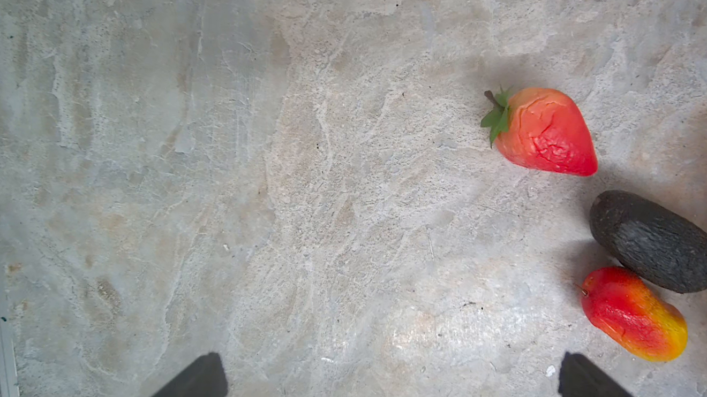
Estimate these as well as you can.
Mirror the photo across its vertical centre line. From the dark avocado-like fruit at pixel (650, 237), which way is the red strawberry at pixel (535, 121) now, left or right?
Right.
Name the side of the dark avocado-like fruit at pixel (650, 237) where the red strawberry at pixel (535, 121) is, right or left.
Left.
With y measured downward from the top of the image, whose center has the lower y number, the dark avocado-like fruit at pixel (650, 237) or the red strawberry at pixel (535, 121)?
The red strawberry.
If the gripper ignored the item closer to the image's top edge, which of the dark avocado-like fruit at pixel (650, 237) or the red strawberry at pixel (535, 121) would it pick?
The dark avocado-like fruit.
